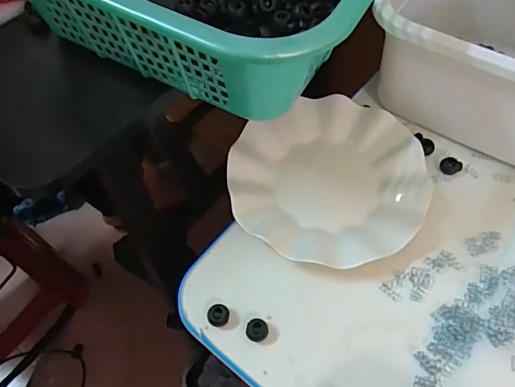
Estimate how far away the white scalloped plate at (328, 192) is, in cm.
41.5
